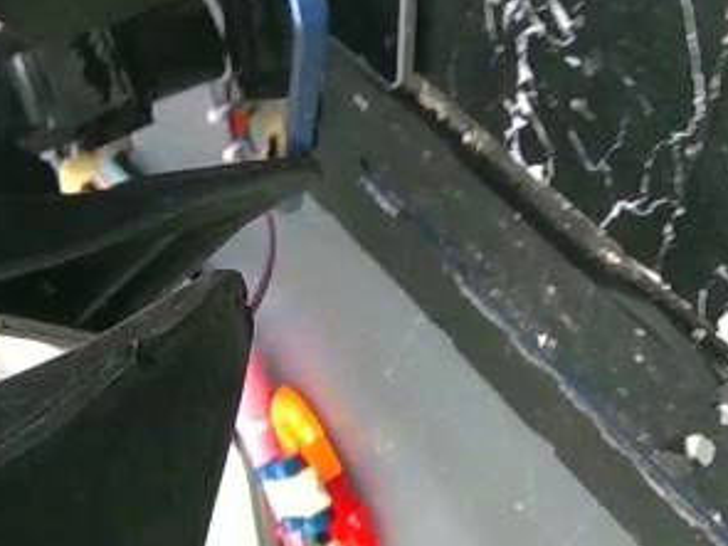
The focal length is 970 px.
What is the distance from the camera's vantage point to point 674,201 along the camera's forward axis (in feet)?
1.057

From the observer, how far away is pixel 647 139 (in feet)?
1.051

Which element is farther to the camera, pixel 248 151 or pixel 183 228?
pixel 248 151

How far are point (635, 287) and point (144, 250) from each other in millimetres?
190

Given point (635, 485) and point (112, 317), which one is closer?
point (112, 317)

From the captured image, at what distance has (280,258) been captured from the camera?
710 mm

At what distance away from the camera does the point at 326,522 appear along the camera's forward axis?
31.55 inches

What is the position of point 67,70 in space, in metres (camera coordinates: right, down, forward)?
(-0.149, -0.104, 0.507)

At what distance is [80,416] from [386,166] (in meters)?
0.422

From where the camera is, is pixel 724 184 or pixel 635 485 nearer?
pixel 724 184

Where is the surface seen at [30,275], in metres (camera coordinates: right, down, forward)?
(-0.084, 0.000, 0.263)

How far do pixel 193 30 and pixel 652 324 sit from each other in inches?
12.56

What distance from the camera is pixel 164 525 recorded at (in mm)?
118

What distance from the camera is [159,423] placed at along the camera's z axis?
4.54 inches

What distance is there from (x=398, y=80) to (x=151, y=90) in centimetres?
19.0

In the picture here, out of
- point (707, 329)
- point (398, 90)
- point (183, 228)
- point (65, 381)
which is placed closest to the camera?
point (65, 381)

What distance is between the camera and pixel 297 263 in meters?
0.682

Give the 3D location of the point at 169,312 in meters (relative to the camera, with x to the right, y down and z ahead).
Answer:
(-0.024, 0.005, 0.126)

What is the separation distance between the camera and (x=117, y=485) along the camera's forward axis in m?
0.104

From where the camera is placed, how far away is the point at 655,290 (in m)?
0.359

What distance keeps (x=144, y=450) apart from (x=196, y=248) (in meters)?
0.190

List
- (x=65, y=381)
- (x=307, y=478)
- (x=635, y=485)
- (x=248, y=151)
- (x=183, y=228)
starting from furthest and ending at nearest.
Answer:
(x=307, y=478)
(x=248, y=151)
(x=635, y=485)
(x=183, y=228)
(x=65, y=381)

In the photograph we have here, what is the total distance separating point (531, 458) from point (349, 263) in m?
0.170
